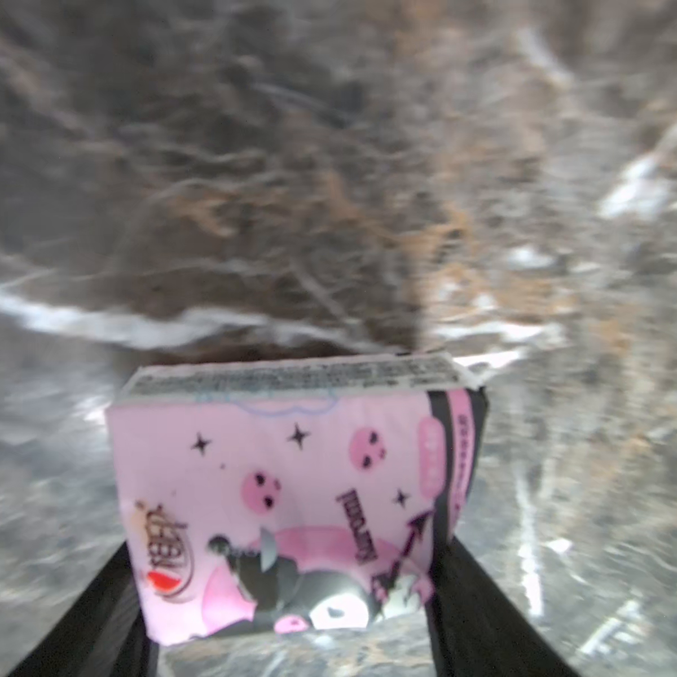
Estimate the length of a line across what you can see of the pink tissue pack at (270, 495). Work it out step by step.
Actual size: about 6.8 cm
Edges: (120, 509), (471, 477)
Size in pixels = sqrt((471 - 120)^2 + (509 - 477)^2) = 352 px
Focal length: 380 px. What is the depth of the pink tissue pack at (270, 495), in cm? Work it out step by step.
Distance = focal length * actual size / size in pixels = 380 * 6.8 / 352 = 7.3 cm
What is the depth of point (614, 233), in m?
0.102
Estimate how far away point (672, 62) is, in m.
0.088
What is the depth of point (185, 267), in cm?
8.2
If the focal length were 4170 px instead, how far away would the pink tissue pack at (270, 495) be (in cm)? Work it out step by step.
Distance = focal length * actual size / size in pixels = 4170 * 6.8 / 352 = 80.6 cm
